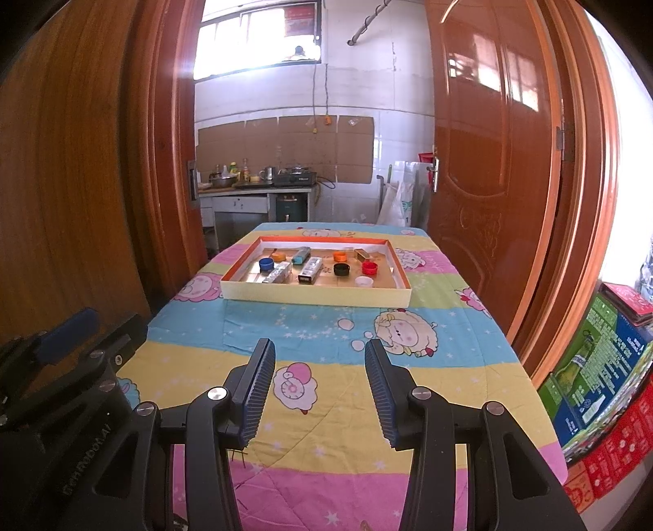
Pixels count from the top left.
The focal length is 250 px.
Prompt: Is the blue cap at (266, 264) more distant from the camera than 200 mm? Yes or no?
Response: yes

Prompt: the depth at the tabletop at (339, 413), in millimetres?
Response: That's 212 mm.

Prompt: How far does the tabletop at (339, 413) sit from the blue cap at (266, 264), in millimetres?
Response: ~320 mm

Prompt: What's the depth to the black cap at (342, 268), in millimetres?
Response: Around 470 mm.

Prompt: Which is the closer of the two, the tray at (314, 295) or the spot at (287, 360)?
Response: The spot at (287, 360), it seems.

Prompt: Who is nearer to the camera, the spot at (323, 136) or the spot at (163, 94)?
Response: The spot at (163, 94) is closer.

Prompt: What's the z-distance of the spot at (247, 200) from the camera, in millimetres?
Response: Maybe 1866 mm.

Prompt: What's the z-distance of the spot at (208, 123) from the camera, in millimetres?
Response: I'd say 2017 mm.

